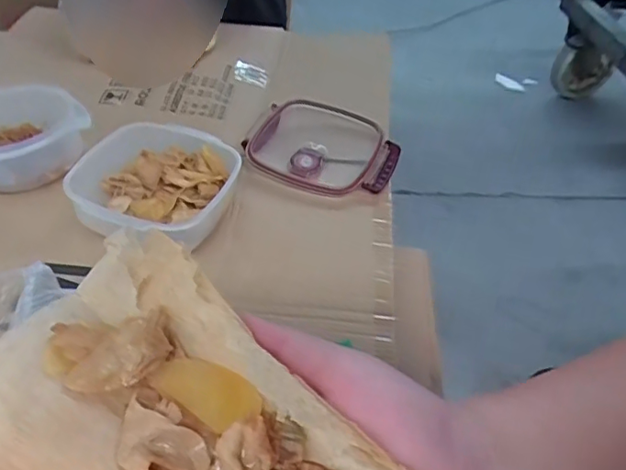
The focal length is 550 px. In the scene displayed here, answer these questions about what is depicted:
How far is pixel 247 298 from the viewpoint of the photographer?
0.542m

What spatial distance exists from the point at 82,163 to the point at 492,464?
19.87 inches

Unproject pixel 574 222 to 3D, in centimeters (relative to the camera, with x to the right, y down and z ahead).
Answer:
(58.9, -2.8, 124.9)

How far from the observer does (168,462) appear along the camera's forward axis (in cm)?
22.1

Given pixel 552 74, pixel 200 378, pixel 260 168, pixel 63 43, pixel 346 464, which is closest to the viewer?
pixel 346 464

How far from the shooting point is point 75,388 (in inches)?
9.12

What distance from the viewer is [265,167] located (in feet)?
2.178

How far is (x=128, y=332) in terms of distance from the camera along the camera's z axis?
0.807 ft

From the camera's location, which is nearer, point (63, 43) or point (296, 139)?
point (296, 139)

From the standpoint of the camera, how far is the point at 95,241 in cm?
57.0

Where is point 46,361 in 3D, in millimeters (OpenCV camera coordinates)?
(-113, 53, 235)

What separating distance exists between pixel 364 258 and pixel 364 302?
0.057 m

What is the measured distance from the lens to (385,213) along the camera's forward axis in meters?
0.648

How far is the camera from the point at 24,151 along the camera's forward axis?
1.977 ft

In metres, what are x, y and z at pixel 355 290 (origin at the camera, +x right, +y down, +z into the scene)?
(0.044, 0.057, 0.566)

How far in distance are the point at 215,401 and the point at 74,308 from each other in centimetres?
8.9

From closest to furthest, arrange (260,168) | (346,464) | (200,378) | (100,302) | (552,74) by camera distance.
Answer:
1. (346,464)
2. (200,378)
3. (100,302)
4. (260,168)
5. (552,74)

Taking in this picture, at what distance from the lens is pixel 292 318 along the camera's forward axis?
536mm

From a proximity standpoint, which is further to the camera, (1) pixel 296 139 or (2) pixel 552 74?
(2) pixel 552 74

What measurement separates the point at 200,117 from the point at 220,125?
3.1cm

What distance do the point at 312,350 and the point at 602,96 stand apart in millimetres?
1785

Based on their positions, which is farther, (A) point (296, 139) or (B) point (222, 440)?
(A) point (296, 139)

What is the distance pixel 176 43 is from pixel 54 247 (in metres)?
0.343
